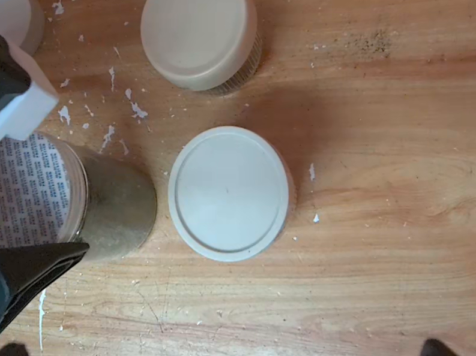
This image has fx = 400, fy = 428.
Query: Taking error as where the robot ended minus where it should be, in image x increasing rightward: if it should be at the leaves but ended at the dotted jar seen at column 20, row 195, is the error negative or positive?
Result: Negative.
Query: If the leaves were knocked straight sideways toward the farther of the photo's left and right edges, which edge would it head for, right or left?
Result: Right.
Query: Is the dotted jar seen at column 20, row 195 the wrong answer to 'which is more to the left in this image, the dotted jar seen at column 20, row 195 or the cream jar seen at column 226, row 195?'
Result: No.
